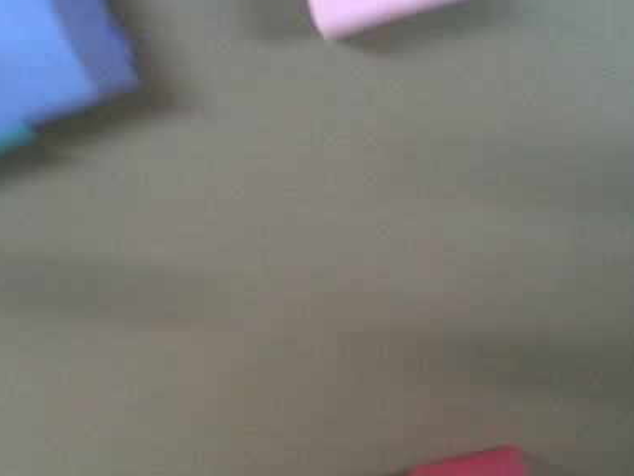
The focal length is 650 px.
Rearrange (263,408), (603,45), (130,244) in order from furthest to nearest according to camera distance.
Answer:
(263,408) > (130,244) > (603,45)

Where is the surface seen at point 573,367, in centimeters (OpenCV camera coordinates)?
(13.5, 6.9, 34.0)

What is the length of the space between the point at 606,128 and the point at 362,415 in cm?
19.0

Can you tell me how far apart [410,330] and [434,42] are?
0.142 meters

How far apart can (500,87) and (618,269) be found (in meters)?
0.109

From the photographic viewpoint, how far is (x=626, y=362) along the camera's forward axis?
0.338m

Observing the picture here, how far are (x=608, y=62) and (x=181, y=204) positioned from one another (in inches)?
8.15

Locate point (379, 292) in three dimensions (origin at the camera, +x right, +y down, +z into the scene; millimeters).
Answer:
(32, 29, 333)

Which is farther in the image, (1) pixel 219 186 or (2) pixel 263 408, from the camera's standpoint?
(2) pixel 263 408

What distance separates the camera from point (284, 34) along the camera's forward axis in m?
0.298

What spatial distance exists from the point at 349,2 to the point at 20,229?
20.6cm

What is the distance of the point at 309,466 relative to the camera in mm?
368

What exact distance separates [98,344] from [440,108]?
0.218 m

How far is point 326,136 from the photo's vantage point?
0.310 metres

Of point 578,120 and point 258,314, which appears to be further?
point 258,314

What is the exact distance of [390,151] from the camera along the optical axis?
31.1 cm

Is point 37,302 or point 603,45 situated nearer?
point 603,45

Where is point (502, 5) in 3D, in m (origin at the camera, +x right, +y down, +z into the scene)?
(0.079, -0.100, 0.291)

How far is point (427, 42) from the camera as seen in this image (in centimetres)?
29.7

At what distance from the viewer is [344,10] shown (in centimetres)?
23.8

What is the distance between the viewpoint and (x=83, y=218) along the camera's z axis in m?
0.327

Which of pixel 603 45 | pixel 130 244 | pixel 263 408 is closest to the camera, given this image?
pixel 603 45

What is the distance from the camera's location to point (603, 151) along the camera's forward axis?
307 mm
